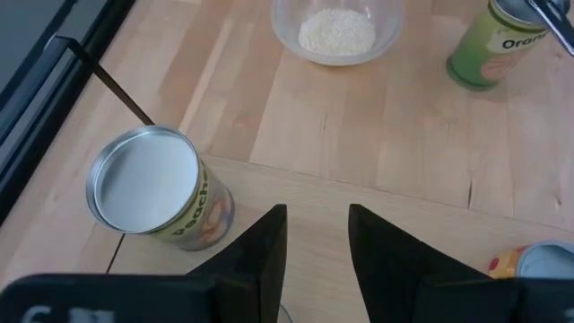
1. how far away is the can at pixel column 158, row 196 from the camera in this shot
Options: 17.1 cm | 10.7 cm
17.1 cm
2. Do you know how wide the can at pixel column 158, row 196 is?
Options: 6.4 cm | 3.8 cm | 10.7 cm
6.4 cm
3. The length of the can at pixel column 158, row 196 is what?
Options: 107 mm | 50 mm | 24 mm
107 mm
